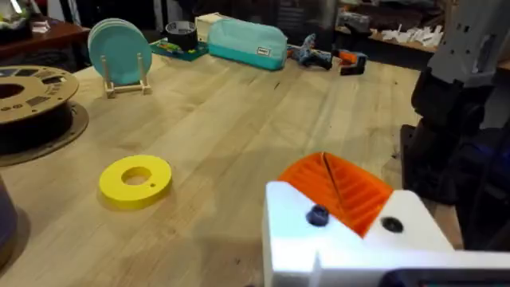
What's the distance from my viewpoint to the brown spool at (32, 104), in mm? Around 405 millimeters.
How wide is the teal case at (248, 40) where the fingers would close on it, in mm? Somewhere near 108 millimeters.
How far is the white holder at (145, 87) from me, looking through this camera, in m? Looks like 0.60 meters.
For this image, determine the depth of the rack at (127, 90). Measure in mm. Approximately 599 millimeters.
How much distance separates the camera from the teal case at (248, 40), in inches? It's about 30 inches away.
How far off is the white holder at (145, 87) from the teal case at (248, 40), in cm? That's roughly 31 centimeters.
